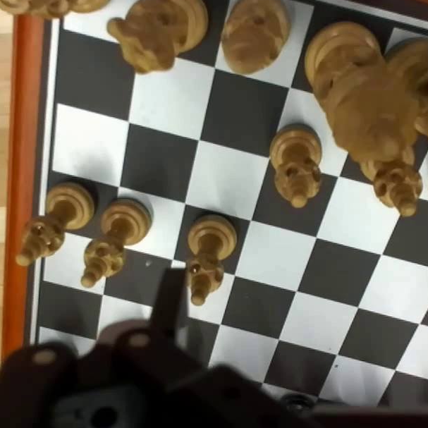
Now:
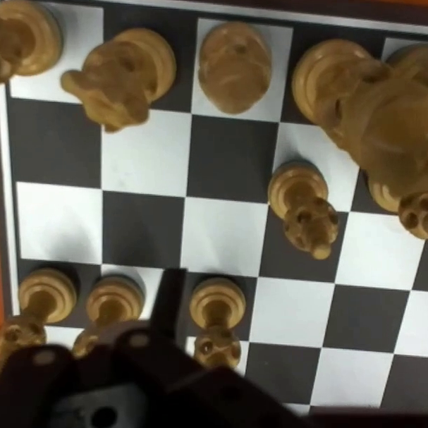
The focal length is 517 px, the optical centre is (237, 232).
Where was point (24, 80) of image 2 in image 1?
[77, 17]
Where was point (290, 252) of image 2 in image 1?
[279, 201]
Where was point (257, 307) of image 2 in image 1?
[245, 246]
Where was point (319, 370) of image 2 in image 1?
[291, 311]
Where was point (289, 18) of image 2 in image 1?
out of view
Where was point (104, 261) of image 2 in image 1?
[122, 184]
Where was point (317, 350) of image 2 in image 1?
[292, 293]
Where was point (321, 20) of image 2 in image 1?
[340, 3]
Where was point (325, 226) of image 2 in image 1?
[307, 182]
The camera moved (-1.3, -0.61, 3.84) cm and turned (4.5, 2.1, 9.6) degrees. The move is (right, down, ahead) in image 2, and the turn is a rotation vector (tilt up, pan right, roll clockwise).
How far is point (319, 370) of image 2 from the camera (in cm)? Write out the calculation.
In image 1: (291, 311)
Lens distortion: small
Without the rotation = (291, 311) rotated by (-4.5, -2.1, -9.6) degrees = (289, 344)
Disparity in x = 289 - 319 = -30 px
Pixels from centre = 289 - 237 = 52 px
Depth = (focal length * move right - pixels from centre * move ahead) / disparity = (517 * (-1.3) - 52 * 3.84) / (-30) = (-672.1 - 199.68) / (-30) = -871.78 / (-30) = 29.1 cm
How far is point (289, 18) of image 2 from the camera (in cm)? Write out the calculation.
In image 1: out of view, so can't triangulate
Estimated depth ~ 21.4 cm
